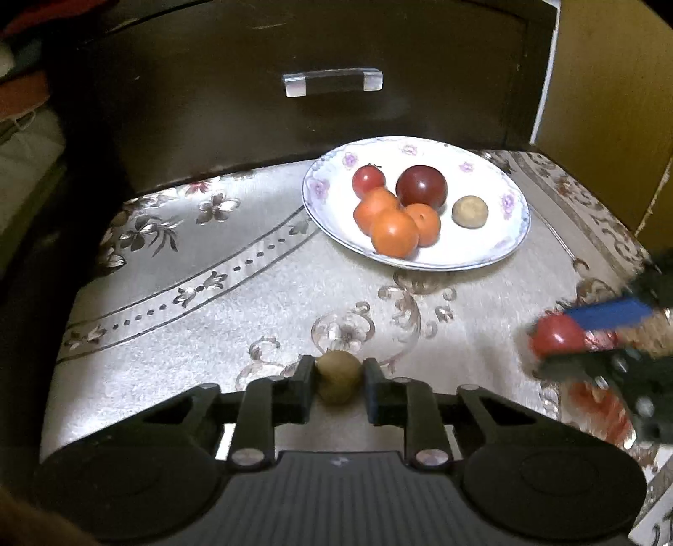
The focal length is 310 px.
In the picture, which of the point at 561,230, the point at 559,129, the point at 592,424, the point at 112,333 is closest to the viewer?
the point at 592,424

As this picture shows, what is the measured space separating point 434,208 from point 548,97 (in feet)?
2.805

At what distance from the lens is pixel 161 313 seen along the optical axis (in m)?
0.195

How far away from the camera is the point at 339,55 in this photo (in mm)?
229

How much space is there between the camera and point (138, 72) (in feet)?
0.619

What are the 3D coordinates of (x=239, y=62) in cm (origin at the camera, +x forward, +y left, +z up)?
(21.4, 8.9, 20.5)

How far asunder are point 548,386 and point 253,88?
332 mm

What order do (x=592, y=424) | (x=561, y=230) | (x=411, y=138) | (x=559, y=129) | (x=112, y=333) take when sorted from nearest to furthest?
1. (x=592, y=424)
2. (x=112, y=333)
3. (x=561, y=230)
4. (x=411, y=138)
5. (x=559, y=129)

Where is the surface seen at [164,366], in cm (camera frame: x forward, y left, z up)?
(16.8, 10.7, -4.6)

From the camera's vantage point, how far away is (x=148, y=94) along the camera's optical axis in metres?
0.210

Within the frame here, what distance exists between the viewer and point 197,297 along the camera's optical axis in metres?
0.204

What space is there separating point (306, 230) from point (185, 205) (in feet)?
0.427

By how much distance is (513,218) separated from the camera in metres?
0.213

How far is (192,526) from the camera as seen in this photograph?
0.118ft

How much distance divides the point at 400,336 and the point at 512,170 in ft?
0.894

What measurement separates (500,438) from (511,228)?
19.3 centimetres

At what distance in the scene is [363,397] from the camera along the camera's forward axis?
159mm

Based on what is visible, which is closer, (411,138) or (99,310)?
(99,310)

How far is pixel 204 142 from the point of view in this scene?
0.266m

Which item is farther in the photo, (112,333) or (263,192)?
(263,192)

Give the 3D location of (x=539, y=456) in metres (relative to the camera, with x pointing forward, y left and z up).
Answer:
(0.051, -0.044, -0.036)

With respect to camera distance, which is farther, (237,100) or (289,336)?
(237,100)
